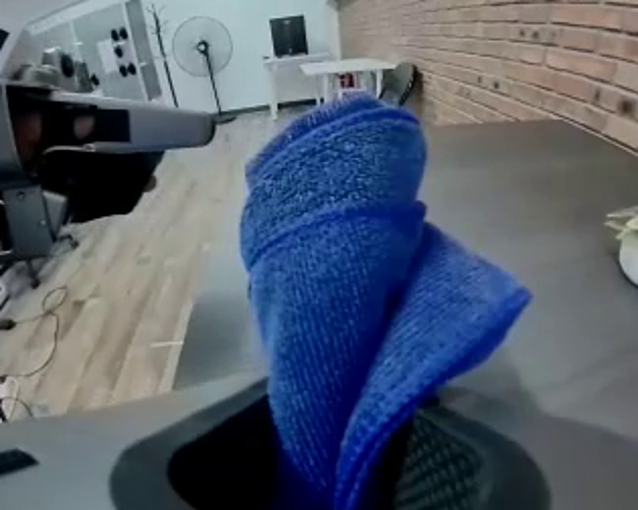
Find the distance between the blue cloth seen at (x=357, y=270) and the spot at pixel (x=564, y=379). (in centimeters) 20.2
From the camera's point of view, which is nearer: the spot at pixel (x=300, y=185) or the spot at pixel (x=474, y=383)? spot at pixel (x=300, y=185)
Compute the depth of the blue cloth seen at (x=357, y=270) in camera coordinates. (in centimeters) 8.0
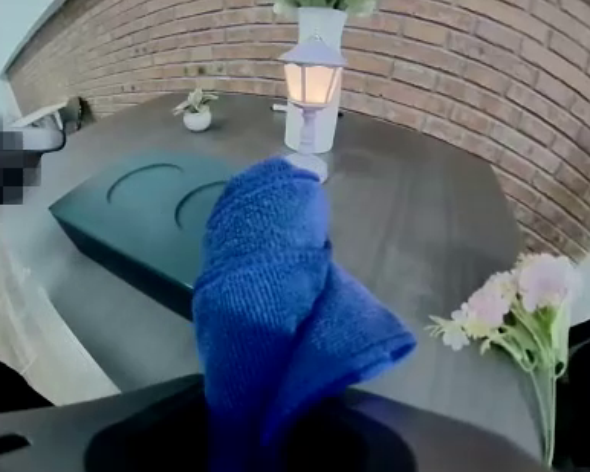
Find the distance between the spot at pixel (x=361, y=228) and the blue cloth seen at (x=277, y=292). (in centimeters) 22.3
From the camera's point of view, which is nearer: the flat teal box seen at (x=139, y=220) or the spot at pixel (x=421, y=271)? flat teal box seen at (x=139, y=220)
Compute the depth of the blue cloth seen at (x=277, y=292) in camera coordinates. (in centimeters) 7.9
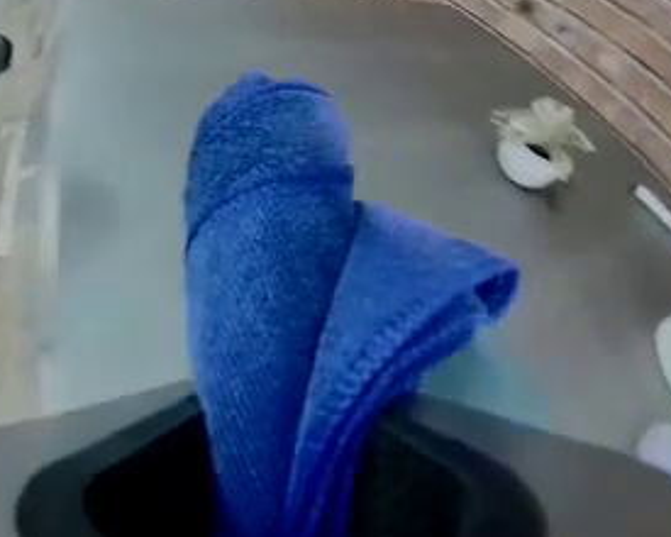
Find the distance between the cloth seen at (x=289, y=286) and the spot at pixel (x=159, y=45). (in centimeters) 41.9
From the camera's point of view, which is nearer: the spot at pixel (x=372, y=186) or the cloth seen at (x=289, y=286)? cloth seen at (x=289, y=286)
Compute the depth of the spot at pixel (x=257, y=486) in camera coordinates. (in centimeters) 8.3
